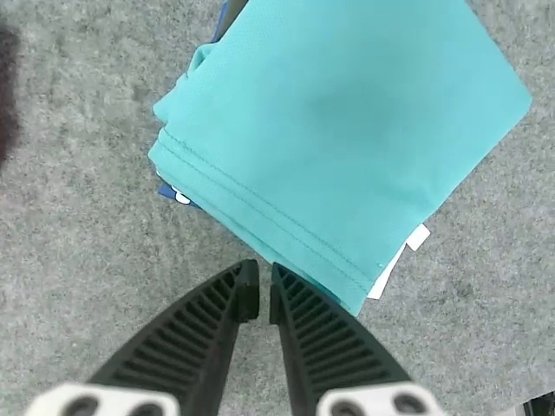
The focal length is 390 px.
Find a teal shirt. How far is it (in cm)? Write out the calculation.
Pixel: (346, 139)
Edge pixels: (233, 22), (444, 200)
Size in the image = √((444 - 233)² + (200 - 22)²) = 276 px
True size ≈ 14.0 cm
Depth = focal length × true size / size in the image = 390 × 14.0 / 276 = 19.8 cm
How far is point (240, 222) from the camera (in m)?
0.208
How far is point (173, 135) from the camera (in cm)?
20.4
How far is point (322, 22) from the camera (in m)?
0.187
